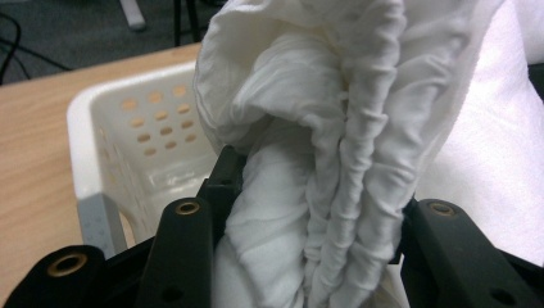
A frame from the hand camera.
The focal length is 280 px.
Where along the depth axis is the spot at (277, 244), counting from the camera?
roughly 0.070 m
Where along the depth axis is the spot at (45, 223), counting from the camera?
roughly 0.186 m
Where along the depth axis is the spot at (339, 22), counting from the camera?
roughly 0.063 m
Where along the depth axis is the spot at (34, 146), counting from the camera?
roughly 0.217 m
